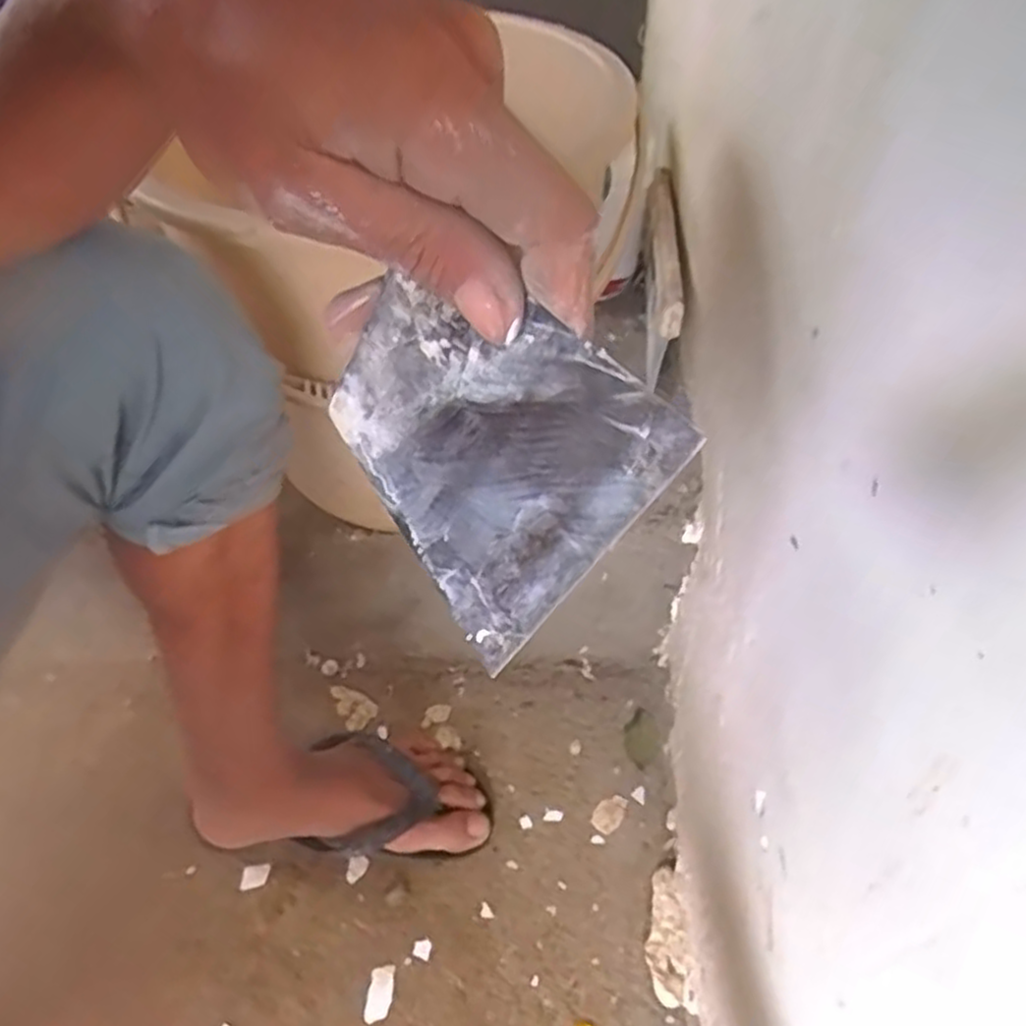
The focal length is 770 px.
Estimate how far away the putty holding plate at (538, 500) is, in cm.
21.1
